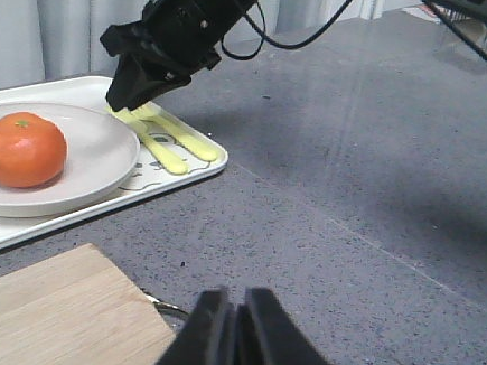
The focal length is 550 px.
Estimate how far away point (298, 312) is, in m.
0.412
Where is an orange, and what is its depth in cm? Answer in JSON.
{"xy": [24, 147], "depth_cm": 46.5}
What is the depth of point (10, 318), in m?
0.357
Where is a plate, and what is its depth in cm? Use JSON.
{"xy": [103, 147], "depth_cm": 58.2}
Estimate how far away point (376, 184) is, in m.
0.590
